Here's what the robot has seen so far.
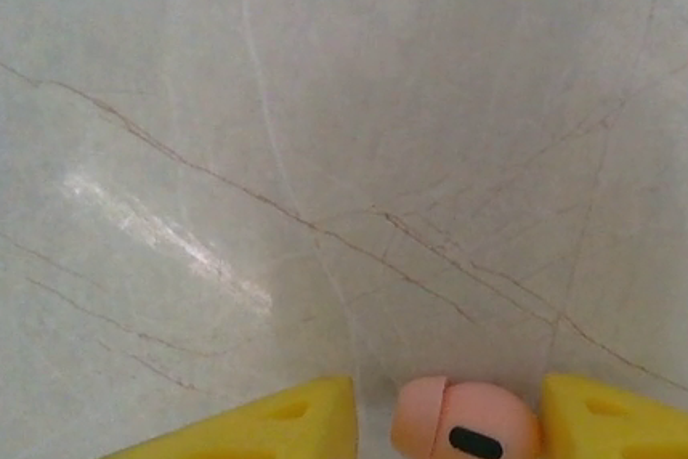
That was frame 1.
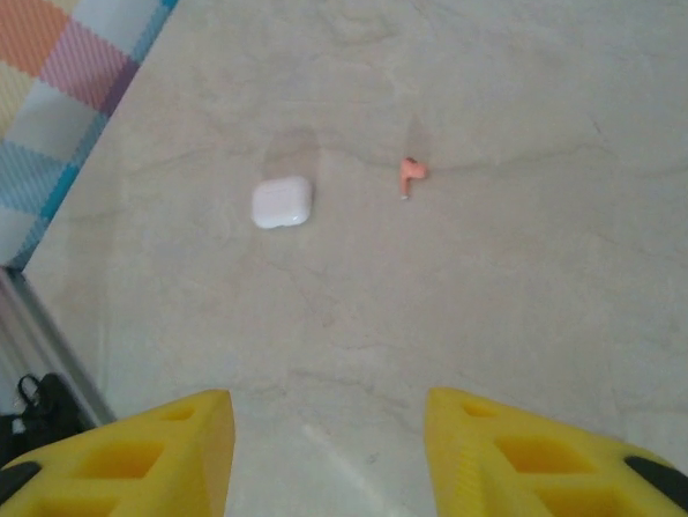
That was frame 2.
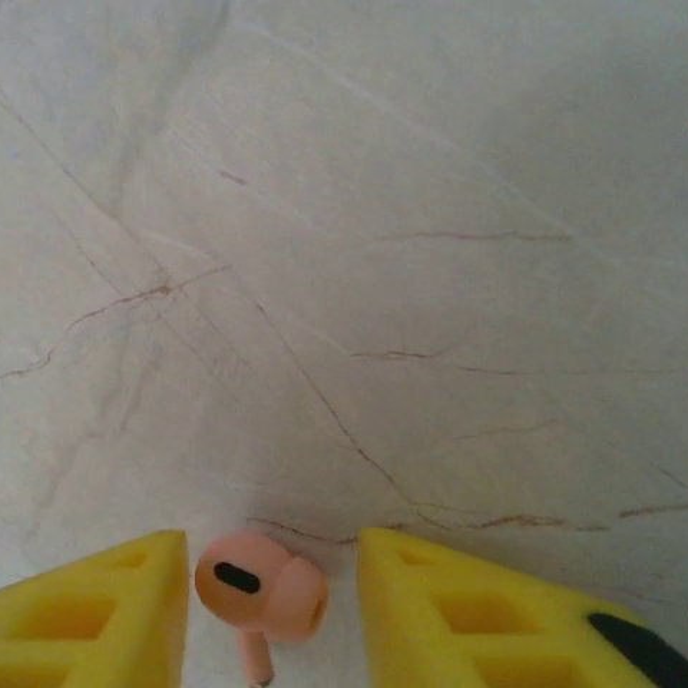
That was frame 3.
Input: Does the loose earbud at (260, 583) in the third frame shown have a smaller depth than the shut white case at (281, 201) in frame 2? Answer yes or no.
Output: yes
